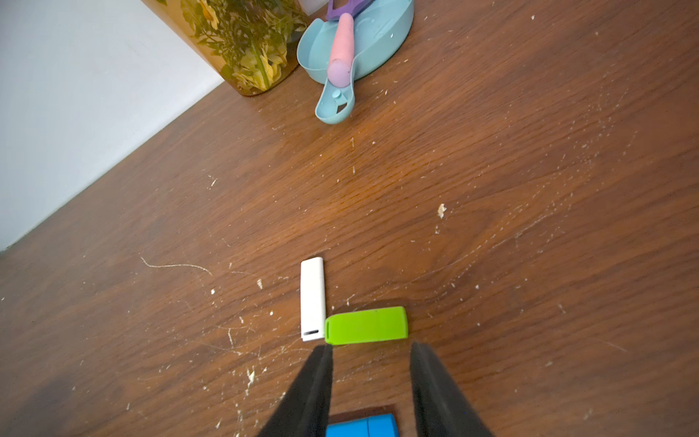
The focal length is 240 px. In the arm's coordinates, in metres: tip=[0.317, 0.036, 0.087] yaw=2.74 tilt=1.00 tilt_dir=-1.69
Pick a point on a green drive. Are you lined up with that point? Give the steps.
Green drive: at (366, 325)
Going straight down, the gripper lands at: (409, 359)
Gap right in the image ≈ -0.026 m
Gap up in the image ≈ 0.018 m
Image right, in the arm's axes = (cos(yaw), sin(yaw)) = (cos(2.74), sin(2.74)) = (-0.920, 0.391)
Image up, in the arm's axes = (-sin(yaw), cos(yaw)) = (-0.391, -0.920)
Move = gap right · image right + gap up · image up = -0.026 · (-0.920, 0.391) + 0.018 · (-0.391, -0.920) = (0.017, -0.027) m
New position = tip + move = (0.317, 0.036) + (0.017, -0.027) = (0.334, 0.009) m
Distance to move = √(0.017² + (-0.027)²) = 0.032 m
Lined up (within 0.02 m)? 0.032 ≥ 0.02, so no
